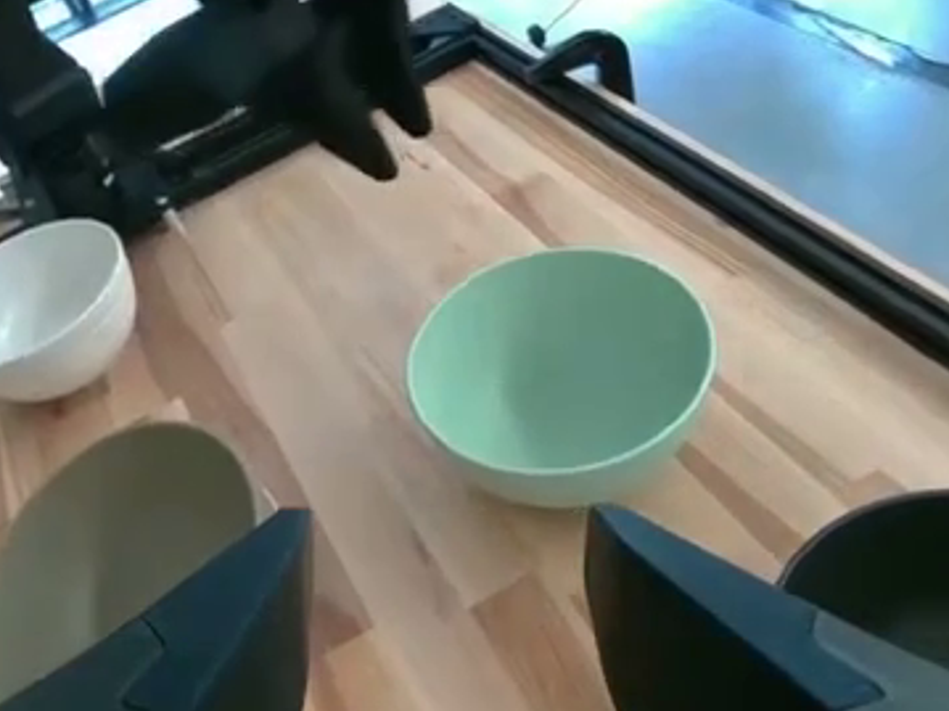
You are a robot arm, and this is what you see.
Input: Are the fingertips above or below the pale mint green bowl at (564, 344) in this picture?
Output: Below.
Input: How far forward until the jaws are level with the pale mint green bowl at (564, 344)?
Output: About 37.4 centimetres.
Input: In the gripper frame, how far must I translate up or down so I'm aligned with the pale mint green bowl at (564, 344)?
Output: Down: 9.0 centimetres.
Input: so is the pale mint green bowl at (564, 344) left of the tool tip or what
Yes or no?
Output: No.
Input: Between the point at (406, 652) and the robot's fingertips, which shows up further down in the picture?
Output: The point at (406, 652).
